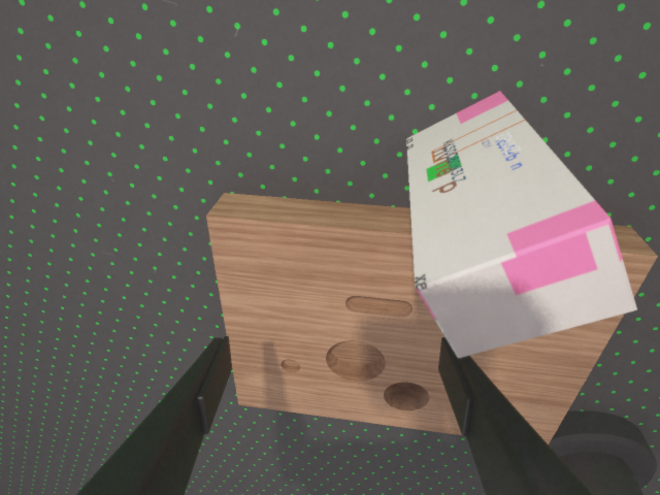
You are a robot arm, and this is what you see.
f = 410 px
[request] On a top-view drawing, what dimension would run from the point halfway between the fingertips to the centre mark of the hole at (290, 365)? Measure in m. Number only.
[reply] 0.082
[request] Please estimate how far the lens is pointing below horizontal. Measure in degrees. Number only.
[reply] 55
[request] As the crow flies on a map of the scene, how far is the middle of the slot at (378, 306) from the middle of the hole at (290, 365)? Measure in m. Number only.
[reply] 0.077
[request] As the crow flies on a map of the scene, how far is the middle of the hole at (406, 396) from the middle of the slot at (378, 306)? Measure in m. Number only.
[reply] 0.078
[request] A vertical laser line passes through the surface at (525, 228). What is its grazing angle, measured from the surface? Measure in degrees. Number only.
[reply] 0
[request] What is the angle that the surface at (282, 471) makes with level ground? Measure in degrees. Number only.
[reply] 0
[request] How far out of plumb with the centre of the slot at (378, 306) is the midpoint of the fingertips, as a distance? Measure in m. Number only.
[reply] 0.025
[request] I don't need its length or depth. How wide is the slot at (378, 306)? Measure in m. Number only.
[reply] 0.012
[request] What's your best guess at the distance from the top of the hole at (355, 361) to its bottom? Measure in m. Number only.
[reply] 0.013
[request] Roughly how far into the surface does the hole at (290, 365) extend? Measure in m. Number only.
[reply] 0.005
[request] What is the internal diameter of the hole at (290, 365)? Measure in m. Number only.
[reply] 0.013
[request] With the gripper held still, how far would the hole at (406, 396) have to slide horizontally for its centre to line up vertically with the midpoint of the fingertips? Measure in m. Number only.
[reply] 0.101
